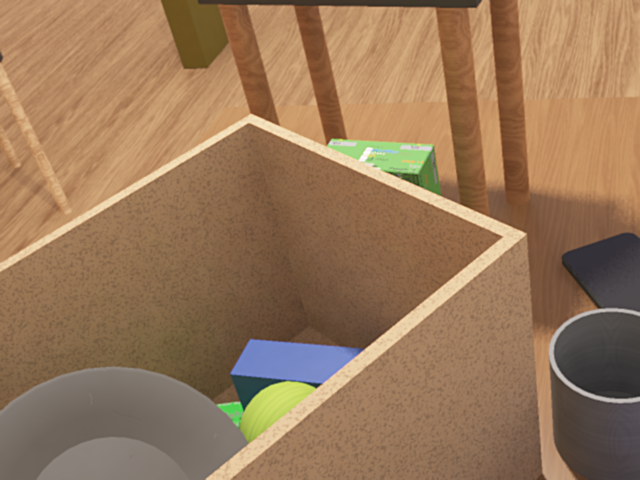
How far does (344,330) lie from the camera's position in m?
0.696

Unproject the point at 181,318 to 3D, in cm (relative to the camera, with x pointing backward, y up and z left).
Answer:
(-64.7, -6.2, 10.9)

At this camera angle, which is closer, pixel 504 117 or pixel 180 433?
pixel 180 433

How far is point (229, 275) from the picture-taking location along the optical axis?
2.178 feet

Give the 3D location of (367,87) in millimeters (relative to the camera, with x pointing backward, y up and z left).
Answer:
(-2366, 440, -137)

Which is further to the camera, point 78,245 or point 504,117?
point 504,117

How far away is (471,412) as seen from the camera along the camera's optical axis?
0.486 metres

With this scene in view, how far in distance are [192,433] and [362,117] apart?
1.915ft

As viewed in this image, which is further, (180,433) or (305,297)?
(305,297)

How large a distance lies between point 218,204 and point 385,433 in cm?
26.0

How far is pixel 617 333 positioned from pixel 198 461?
12.04 inches

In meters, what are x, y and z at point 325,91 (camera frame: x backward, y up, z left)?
(-0.858, 0.155, -0.006)

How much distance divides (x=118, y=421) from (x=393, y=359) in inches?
8.32

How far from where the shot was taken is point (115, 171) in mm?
2286

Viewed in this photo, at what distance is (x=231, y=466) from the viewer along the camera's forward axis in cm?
37.1

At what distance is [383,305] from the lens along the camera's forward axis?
61.5 centimetres

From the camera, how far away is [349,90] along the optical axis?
7.788 feet

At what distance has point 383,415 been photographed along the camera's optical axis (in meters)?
0.427

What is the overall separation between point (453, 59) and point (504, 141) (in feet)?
0.605

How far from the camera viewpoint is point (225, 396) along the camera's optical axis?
0.704 m

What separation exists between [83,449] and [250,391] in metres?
0.139

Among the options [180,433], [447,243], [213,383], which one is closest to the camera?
[447,243]

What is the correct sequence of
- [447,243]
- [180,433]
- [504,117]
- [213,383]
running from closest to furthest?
[447,243], [180,433], [213,383], [504,117]
